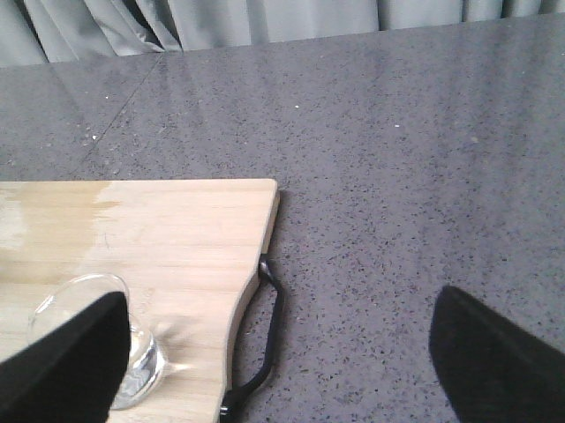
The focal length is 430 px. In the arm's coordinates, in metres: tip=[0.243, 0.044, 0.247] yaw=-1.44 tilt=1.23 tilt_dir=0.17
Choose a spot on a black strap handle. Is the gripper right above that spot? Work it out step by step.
Black strap handle: at (236, 397)
Spot straight below the gripper: below the image
Offset right in the image ≈ -0.042 m
Offset up in the image ≈ 0.041 m
Image right, in the arm's axes = (cos(yaw), sin(yaw)) = (cos(-1.44), sin(-1.44)) = (0.130, -0.991)
Image up, in the arm's axes = (-sin(yaw), cos(yaw)) = (0.991, 0.130)
Move = offset right × image right + offset up × image up = -0.042 × (0.130, -0.991) + 0.041 × (0.991, 0.130) = (0.035, 0.047) m
Goal = tip + move = (0.243, 0.044) + (0.035, 0.047) = (0.278, 0.091) m
Distance to move = √(0.035² + 0.047²) = 0.059 m
Lined up (within 0.02 m)? 0.059 ≥ 0.02, so no
